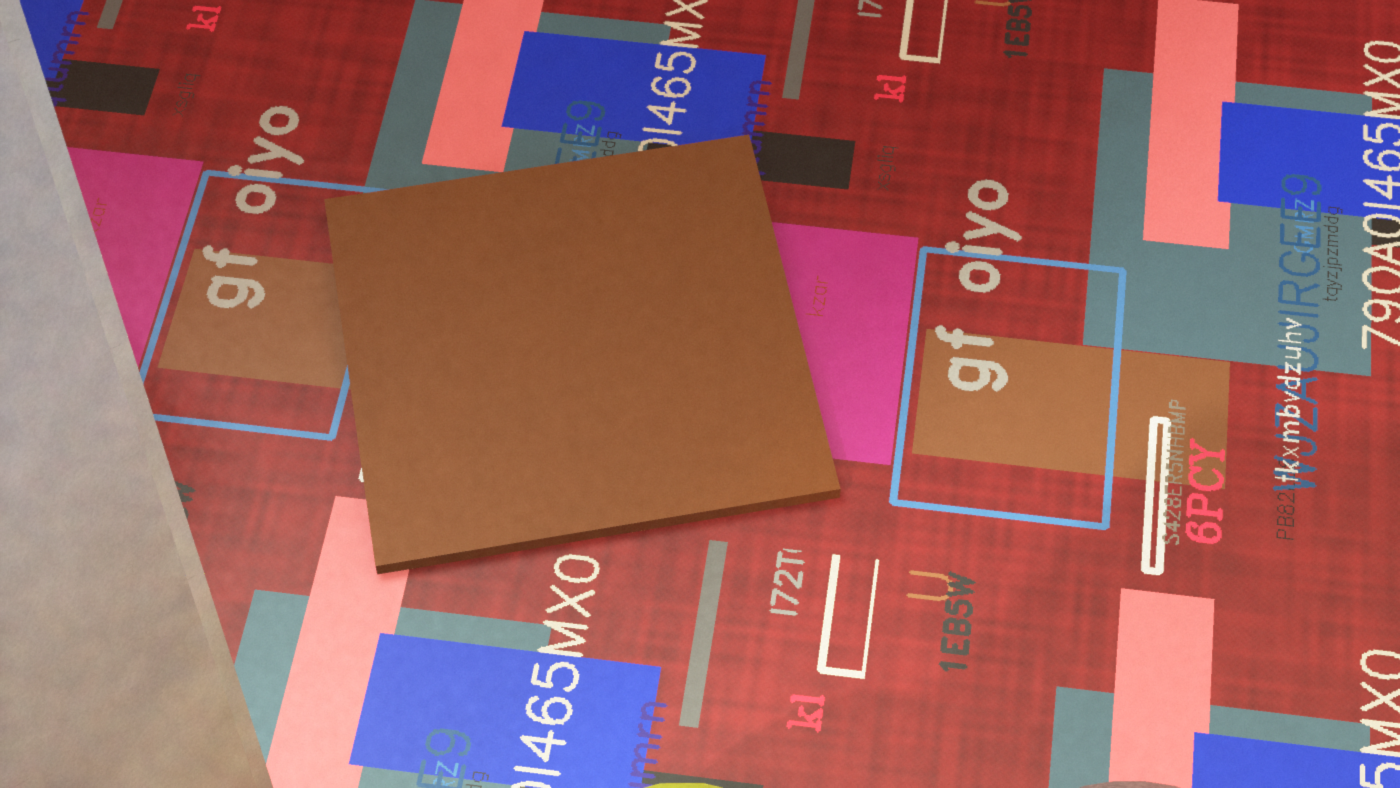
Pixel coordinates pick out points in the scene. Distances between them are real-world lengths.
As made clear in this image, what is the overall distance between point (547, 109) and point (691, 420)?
3.96 inches

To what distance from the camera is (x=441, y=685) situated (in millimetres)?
566

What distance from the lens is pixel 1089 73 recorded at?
0.659m

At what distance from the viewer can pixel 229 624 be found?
0.575 m

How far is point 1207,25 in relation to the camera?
2.191 ft

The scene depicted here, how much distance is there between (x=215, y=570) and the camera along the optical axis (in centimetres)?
58.2

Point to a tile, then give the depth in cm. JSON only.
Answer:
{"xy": [573, 354], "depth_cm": 60.9}

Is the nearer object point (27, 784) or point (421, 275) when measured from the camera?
point (27, 784)

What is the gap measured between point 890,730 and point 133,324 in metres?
0.201

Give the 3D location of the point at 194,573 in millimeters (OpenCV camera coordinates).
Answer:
(-88, 31, 467)

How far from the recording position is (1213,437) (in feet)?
1.965

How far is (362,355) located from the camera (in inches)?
23.99

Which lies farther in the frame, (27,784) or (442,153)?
(442,153)

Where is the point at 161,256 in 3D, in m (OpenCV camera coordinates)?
(-0.127, -0.032, 0.631)

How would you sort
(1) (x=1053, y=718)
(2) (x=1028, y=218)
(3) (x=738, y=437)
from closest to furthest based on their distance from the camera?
(1) (x=1053, y=718) < (3) (x=738, y=437) < (2) (x=1028, y=218)

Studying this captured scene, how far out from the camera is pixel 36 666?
43.0 centimetres

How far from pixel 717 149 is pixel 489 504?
11.2 cm

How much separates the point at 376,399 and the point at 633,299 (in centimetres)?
6.4
